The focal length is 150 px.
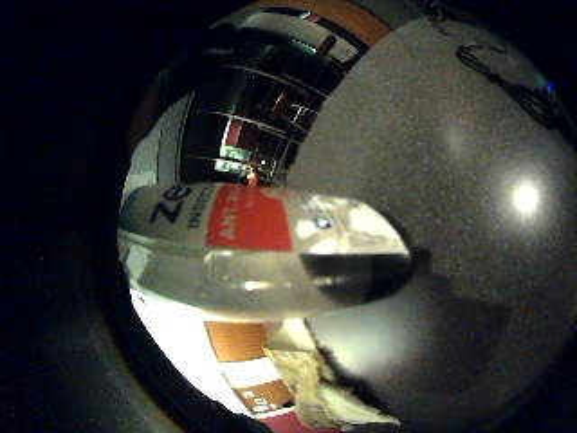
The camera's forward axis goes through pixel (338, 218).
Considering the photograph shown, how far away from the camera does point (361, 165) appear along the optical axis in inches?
5.44

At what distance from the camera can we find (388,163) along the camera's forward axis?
0.378 feet

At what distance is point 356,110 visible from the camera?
0.145 meters

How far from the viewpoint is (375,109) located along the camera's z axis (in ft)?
0.403

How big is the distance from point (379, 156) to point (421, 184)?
0.048m

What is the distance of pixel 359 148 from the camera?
0.140 metres

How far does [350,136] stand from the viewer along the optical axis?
0.493 feet

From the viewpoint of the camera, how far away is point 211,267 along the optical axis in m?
0.045

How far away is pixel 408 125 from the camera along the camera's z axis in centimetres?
9.8

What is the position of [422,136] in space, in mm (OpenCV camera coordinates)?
(65, -63, 90)

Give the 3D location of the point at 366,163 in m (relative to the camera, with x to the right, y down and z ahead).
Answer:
(0.027, -0.052, 0.133)

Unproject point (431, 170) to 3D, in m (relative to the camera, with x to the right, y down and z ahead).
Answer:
(0.066, -0.034, 0.087)

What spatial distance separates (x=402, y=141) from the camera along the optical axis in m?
0.103
